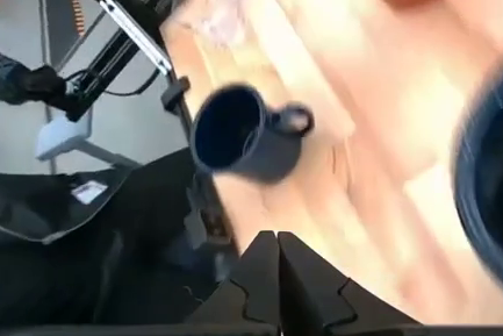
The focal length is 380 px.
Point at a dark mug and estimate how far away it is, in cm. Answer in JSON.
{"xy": [254, 156], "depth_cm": 37.5}
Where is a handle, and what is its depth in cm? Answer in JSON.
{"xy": [290, 121], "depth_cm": 39.3}
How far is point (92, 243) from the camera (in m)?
0.859
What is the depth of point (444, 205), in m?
0.330
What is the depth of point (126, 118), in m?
2.165
